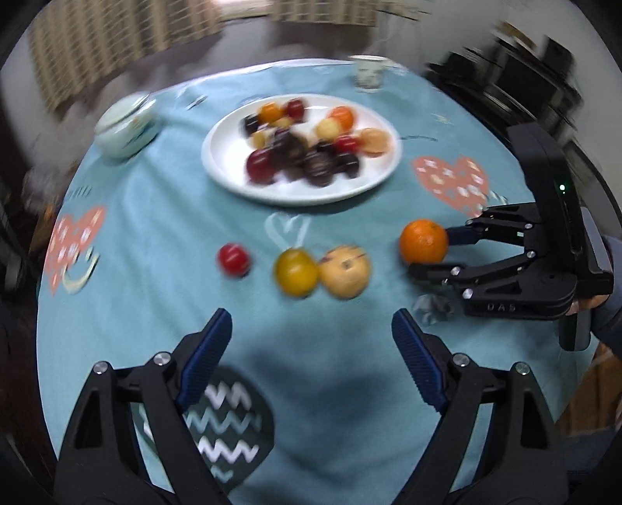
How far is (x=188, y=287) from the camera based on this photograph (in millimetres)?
201

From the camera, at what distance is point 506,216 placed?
155 millimetres

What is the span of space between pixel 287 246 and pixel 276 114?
0.213 m

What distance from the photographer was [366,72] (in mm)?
385

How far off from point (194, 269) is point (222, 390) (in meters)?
0.115

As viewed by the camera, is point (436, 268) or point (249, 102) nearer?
point (436, 268)

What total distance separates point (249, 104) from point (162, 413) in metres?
0.393

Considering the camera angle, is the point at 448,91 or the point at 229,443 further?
the point at 448,91

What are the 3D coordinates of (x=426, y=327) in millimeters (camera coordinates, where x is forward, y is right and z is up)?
(192, 106, -75)

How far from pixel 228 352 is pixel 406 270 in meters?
0.180

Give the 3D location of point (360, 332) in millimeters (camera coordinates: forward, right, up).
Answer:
(190, 41, -73)

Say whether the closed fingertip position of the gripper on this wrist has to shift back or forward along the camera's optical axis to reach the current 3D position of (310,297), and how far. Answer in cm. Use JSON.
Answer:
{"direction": "forward", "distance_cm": 7.5}

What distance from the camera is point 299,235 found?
23.2 centimetres

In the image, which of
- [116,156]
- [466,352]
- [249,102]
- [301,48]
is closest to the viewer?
[466,352]

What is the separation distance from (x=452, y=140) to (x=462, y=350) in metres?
0.347

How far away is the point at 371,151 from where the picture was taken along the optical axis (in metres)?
0.283

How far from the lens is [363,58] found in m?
0.363

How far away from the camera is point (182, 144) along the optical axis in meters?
0.312

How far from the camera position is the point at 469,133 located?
14.18 inches

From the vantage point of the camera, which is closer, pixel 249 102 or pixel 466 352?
pixel 466 352

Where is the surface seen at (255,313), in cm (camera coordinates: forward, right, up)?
(19.5, -4.7, -5.7)

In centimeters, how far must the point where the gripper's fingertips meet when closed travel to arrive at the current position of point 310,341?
6.9

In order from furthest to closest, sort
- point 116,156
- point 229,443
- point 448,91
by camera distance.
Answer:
point 448,91
point 116,156
point 229,443

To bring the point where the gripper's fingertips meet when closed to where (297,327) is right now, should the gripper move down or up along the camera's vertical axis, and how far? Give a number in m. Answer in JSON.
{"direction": "down", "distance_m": 0.033}

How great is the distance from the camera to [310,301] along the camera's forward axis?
0.666 feet

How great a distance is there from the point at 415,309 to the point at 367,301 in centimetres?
4.8

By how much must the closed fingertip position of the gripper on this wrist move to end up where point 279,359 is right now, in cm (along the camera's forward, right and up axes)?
(4.5, -2.5, -5.6)
